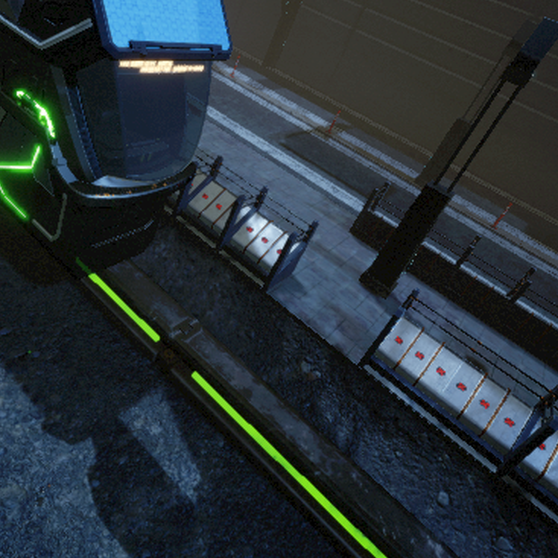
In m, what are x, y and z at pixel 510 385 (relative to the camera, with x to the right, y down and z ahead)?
(4.10, 1.82, 10.13)

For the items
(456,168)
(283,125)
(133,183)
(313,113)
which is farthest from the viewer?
(456,168)

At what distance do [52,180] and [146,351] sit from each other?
3243 millimetres

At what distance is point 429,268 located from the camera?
11708 mm

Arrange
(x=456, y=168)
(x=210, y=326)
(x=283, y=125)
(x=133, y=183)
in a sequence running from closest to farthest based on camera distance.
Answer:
1. (x=133, y=183)
2. (x=210, y=326)
3. (x=283, y=125)
4. (x=456, y=168)

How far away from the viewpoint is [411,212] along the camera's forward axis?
31.6ft

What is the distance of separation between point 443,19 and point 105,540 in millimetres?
20181

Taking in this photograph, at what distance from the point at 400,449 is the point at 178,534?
3696 millimetres

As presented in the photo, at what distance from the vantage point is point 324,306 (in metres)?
9.55

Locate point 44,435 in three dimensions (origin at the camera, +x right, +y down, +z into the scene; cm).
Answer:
(-318, 209, 657)

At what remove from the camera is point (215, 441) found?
7729 mm

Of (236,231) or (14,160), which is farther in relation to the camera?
(236,231)

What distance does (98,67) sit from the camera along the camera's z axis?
281 inches

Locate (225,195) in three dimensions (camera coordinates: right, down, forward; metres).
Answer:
(-1.11, -1.73, 9.80)

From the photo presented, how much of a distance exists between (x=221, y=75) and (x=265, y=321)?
525 inches

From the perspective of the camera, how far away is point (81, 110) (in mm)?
5887

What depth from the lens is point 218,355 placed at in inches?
315

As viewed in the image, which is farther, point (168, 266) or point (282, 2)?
point (282, 2)

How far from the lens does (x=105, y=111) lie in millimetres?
7054

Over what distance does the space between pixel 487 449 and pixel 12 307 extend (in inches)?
302

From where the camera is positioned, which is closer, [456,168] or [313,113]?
[313,113]

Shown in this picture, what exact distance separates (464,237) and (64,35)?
1253cm

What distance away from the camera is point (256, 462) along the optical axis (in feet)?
25.2
